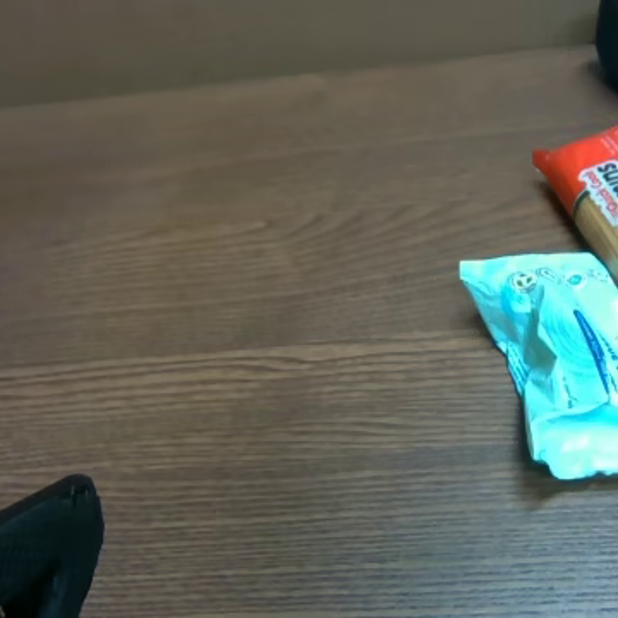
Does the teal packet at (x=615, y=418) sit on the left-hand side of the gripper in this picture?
no
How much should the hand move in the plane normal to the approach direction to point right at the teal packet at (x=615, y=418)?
9.8cm to the right, 7.1cm down
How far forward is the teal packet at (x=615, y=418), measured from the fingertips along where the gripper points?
12.0cm
